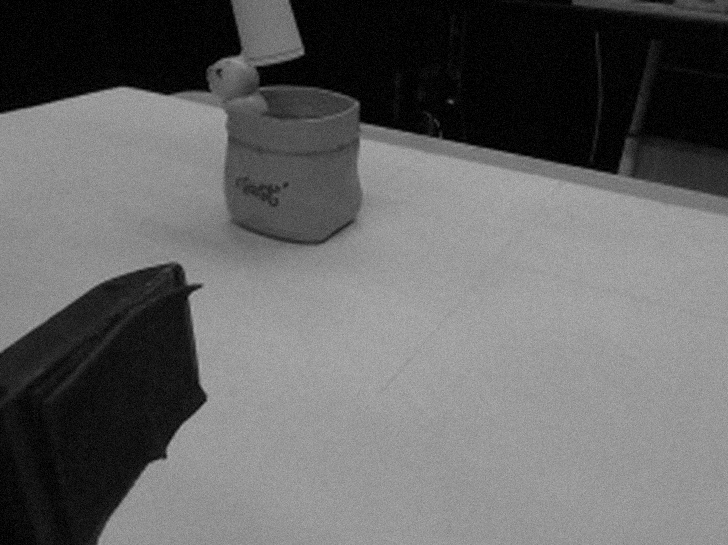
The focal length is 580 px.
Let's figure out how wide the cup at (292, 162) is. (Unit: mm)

75 millimeters

